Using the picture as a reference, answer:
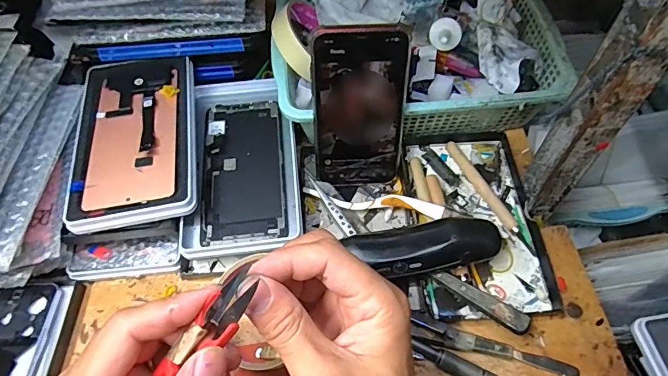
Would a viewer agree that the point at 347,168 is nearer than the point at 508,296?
No

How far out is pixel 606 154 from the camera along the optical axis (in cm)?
51.4

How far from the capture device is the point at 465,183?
0.41 metres

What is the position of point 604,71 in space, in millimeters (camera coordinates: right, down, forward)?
(168, -72, 270)

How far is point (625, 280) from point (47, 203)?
1.844 ft

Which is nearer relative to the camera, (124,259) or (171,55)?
(124,259)

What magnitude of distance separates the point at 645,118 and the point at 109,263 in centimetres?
58.8

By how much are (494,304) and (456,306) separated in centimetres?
3.5

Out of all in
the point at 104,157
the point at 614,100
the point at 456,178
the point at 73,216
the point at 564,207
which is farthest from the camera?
the point at 564,207

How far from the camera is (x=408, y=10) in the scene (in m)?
0.48

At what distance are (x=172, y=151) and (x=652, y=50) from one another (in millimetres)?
345

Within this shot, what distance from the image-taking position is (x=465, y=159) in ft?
1.38

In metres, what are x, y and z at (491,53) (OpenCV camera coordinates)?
(0.151, -0.129, 0.416)

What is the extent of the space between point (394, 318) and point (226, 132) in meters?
0.27

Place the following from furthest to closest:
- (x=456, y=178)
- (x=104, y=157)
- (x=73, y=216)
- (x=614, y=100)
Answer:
1. (x=456, y=178)
2. (x=104, y=157)
3. (x=73, y=216)
4. (x=614, y=100)

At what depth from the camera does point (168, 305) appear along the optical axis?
0.20 metres

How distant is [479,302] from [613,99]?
0.552 ft

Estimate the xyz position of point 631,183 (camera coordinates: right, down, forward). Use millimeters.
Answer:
(355, -5, 520)

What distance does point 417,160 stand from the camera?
16.56 inches

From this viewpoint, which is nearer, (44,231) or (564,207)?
(44,231)

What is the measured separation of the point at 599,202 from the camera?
0.51 meters

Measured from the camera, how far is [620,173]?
52.4 cm

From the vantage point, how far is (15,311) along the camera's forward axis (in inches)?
14.42
